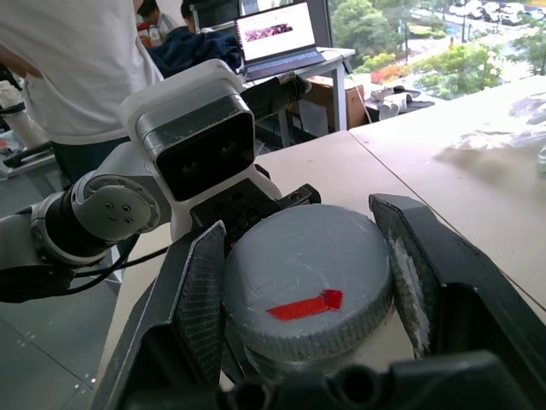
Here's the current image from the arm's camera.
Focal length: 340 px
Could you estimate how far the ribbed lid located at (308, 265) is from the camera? approximately 3.4 inches
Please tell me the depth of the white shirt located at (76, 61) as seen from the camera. approximately 38.8 inches
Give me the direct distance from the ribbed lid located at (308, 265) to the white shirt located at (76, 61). approximately 45.5 inches
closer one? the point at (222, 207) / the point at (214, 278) the point at (214, 278)
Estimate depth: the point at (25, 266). approximately 10.3 inches
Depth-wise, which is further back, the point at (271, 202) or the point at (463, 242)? the point at (271, 202)
